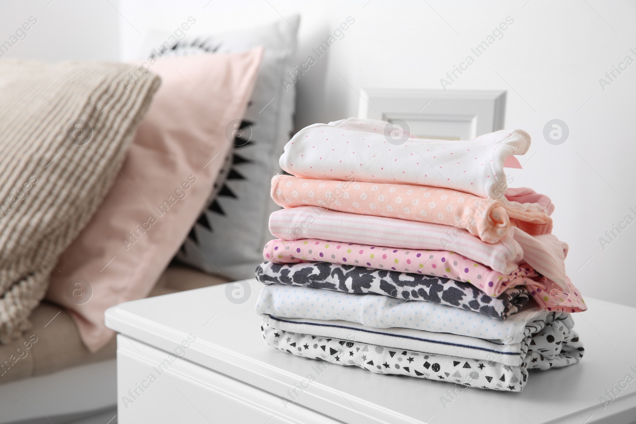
[request] how big is the pink and white striped garment at pixel (425, 239) lengthwise
[inches] Leave out the unit.
[reply] 10
[request] The length of the white garment with black geometric print at pixel (429, 362) is what? [inches] Leave out the unit.
[reply] 10
[request] Work out how far the gray and white patterned garment at pixel (393, 285) is from the camera's viewpoint. [inches] Leave out the unit.
[reply] 25
[request] Next: overall length of the pink polka dot garment at pixel (428, 267). [inches] Leave out the unit.
[reply] 10
